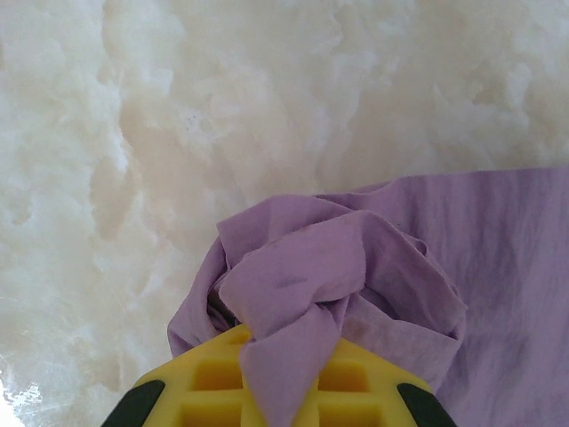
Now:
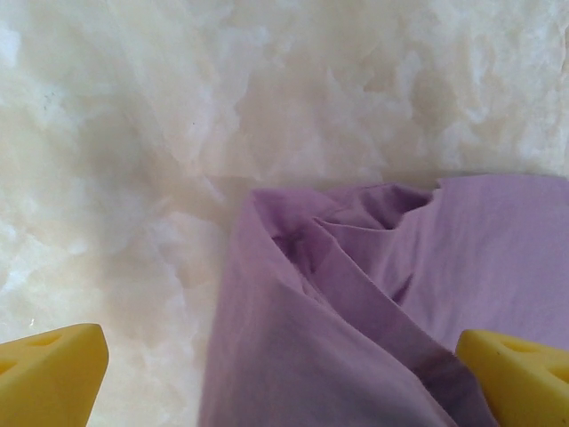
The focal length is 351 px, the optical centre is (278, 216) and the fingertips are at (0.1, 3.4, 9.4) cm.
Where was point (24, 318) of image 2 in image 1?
[158, 322]
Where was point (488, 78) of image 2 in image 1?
out of view
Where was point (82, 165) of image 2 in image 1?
[214, 178]
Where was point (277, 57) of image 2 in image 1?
[385, 76]
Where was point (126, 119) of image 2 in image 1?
[252, 136]
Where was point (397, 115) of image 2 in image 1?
[511, 124]
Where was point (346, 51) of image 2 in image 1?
[451, 66]
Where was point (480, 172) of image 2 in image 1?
out of view
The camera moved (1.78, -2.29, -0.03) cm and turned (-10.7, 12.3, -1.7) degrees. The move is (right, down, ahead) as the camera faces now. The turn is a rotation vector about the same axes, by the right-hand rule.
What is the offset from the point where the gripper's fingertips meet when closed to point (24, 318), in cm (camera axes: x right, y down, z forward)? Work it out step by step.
Match in image 1: (158, 322)
Lens distortion: small
With the camera's turn undone = (158, 322) rotated by (10.7, -12.3, 1.7) degrees = (70, 256)
Parallax in y = 256 - 318 = -62 px
Pixels from centre = 256 - 216 = 40 px
Depth = (focal length × move down - pixels from centre × move ahead) / parallax = (351 × (-2.29) - 40 × (-0.03)) / (-62) = (-803.79 - (-1.2)) / (-62) = -802.59 / (-62) = 12.9 cm
Right of the camera ≈ -9.5 cm
Down from the camera ≈ 3.8 cm
Offset = (right, down, depth) - fingertips = (-9.5, 3.8, 12.9) - (0.1, 3.4, 9.4) = (-9.6, 0.4, 3.5) cm
Is that point where the fingertips would close? no
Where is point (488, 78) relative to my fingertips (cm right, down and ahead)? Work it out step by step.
Match in image 1: out of view, so can't triangulate
Depth ≈ 21.4 cm
Right of the camera ≈ 13.0 cm
Down from the camera ≈ -8.5 cm
Offset = (right, down, depth) - fingertips = (13.0, -8.5, 21.4) - (0.1, 3.4, 9.4) = (12.9, -11.9, 12.0) cm
Is that point where the fingertips would close? no
